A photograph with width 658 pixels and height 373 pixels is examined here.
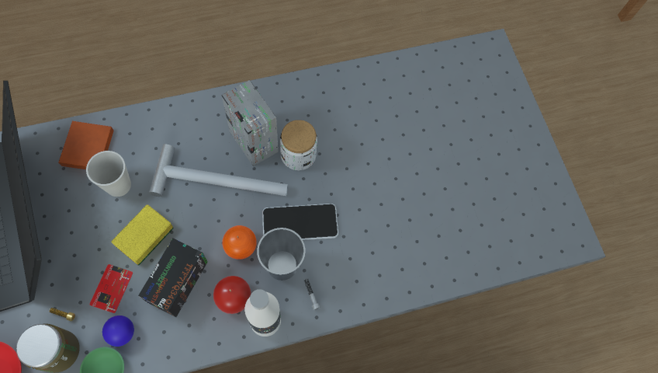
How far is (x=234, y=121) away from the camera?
3.885ft

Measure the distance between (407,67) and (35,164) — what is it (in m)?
0.852

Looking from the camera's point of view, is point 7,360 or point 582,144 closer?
point 7,360

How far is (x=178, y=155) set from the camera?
1278 mm

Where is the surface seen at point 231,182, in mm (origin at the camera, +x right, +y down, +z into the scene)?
(-204, -9, 1237)

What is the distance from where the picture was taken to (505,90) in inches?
54.49

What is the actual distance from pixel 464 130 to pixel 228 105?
538 millimetres

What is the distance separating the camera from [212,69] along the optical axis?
213.8 cm

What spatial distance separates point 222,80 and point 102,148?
92.7cm

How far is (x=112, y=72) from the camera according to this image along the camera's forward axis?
6.923 ft

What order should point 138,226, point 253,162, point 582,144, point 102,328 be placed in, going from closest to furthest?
point 102,328 → point 138,226 → point 253,162 → point 582,144

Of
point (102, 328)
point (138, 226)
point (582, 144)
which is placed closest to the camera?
point (102, 328)

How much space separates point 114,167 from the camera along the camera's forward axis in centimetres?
122.5

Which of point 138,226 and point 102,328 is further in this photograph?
point 138,226

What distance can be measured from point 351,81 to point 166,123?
42.9 cm

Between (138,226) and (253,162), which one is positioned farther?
(253,162)

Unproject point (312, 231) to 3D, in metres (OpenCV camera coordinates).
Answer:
(-0.035, 0.092, 1.224)

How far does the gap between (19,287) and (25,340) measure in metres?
0.158

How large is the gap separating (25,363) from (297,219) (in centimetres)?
55.5

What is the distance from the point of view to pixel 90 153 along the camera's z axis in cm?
124.7

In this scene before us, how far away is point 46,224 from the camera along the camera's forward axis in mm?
1206

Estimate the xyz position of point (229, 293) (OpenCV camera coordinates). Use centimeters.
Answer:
(-18.7, 20.0, 111.0)

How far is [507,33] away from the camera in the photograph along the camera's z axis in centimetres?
227.0
